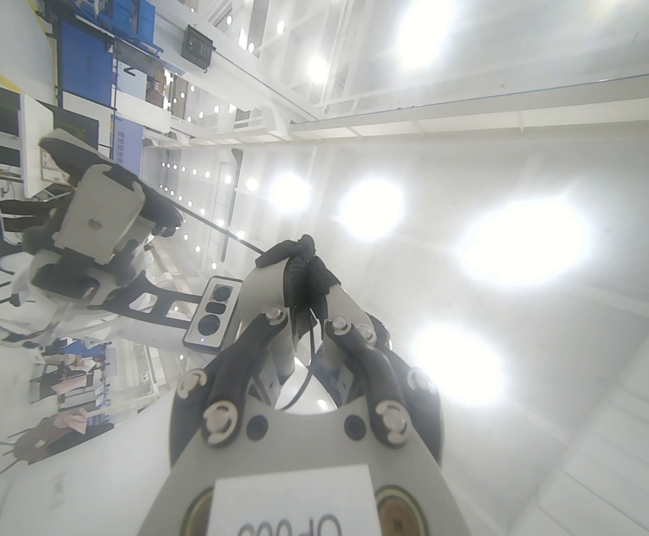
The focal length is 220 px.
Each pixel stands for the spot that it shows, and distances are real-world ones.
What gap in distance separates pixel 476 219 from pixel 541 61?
1752 millimetres

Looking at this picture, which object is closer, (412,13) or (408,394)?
(408,394)

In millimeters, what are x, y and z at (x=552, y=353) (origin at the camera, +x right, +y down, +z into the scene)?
(3150, 1133, 2955)

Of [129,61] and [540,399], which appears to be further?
[129,61]

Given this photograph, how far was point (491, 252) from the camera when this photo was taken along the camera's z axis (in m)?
3.215

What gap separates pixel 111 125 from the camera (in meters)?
4.495

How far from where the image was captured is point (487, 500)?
346.7 centimetres

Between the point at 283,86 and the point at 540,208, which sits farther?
the point at 283,86

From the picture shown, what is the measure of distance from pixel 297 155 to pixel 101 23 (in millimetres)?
3696

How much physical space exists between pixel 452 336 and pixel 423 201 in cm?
222.4

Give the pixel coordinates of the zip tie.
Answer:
(218, 228)

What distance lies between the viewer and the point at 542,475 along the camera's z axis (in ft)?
10.469

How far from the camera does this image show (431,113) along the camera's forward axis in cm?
329.6

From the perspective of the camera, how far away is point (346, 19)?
12.809ft

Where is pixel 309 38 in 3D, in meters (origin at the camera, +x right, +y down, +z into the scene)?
(-0.051, -4.542, 4.509)

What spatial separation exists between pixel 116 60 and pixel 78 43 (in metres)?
0.476

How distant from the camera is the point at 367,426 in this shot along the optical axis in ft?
0.196

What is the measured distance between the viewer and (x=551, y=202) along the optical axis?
2.761 metres
